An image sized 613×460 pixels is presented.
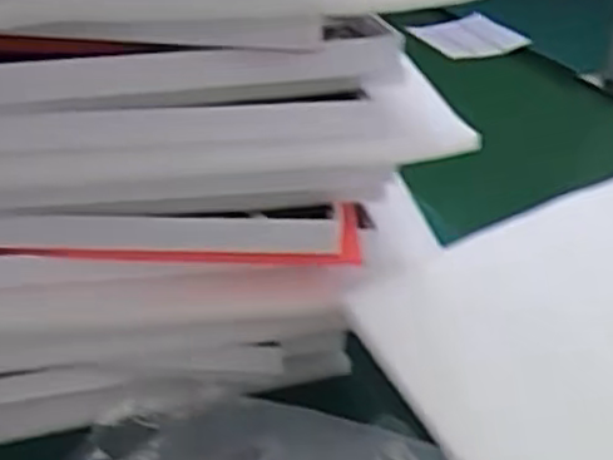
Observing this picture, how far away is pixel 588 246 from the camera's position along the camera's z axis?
1.608ft

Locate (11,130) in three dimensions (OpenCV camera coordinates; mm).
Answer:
(-140, -47, 410)

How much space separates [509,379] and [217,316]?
0.181 m

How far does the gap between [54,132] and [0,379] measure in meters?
0.179

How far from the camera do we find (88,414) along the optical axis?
0.523 meters

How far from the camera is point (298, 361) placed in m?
0.568

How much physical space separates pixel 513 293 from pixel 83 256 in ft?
0.782

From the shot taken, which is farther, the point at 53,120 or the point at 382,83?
the point at 382,83

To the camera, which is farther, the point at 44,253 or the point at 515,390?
the point at 515,390

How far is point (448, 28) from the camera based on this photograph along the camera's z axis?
132.4cm

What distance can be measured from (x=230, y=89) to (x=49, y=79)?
8.7cm

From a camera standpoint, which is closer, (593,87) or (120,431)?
(120,431)

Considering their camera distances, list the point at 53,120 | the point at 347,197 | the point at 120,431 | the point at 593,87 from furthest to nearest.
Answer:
the point at 593,87
the point at 120,431
the point at 347,197
the point at 53,120

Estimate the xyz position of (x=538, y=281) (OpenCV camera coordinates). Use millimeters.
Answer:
(131, 29, 491)

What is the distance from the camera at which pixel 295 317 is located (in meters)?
0.462

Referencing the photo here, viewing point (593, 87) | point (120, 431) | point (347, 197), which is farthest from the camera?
point (593, 87)

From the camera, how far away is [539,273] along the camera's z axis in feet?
1.606

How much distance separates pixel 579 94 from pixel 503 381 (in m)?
0.674

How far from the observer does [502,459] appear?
526 mm

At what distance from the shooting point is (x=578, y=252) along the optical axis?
489mm

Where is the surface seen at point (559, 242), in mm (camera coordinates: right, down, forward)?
(142, 7, 489)

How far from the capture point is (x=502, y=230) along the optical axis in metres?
0.487
